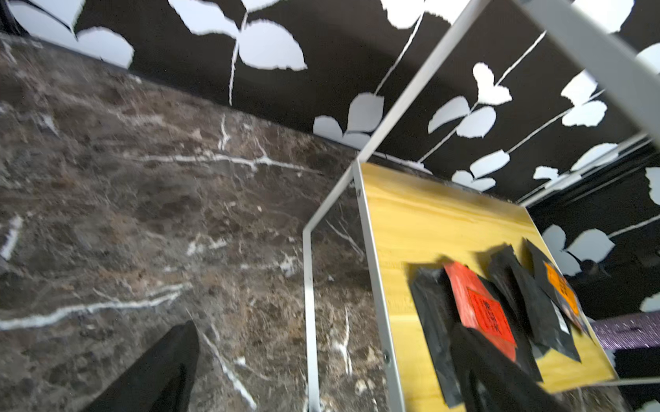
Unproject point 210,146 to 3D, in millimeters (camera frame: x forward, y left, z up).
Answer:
(389, 176, 83)

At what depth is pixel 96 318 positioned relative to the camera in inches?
9.84

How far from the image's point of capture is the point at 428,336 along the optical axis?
0.202m

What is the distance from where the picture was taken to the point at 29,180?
27.4 centimetres

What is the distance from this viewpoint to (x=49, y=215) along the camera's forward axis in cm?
26.8

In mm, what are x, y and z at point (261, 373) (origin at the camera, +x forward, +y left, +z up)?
(287, 71, -163)

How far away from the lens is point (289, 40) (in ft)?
1.273

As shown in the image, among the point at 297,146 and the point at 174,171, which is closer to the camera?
the point at 174,171

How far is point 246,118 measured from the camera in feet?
1.462

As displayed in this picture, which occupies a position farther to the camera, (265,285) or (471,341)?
(265,285)

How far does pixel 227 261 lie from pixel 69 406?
15.8 centimetres

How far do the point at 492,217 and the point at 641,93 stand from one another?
0.880 feet

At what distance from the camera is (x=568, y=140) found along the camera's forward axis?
58.9 centimetres

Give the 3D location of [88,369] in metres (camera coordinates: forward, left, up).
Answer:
(0.233, 0.203, -0.129)

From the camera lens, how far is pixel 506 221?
342 millimetres

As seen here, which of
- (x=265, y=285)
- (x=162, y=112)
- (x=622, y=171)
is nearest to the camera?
(x=265, y=285)

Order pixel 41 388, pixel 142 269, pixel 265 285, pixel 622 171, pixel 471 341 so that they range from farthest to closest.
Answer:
pixel 622 171, pixel 265 285, pixel 142 269, pixel 41 388, pixel 471 341

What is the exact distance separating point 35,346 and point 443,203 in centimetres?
39.2

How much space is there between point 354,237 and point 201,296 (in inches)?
8.97

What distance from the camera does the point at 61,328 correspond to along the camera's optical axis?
0.237 m

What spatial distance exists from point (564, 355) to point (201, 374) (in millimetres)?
331

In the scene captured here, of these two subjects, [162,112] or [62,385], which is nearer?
[62,385]

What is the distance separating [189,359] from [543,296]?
12.78 inches
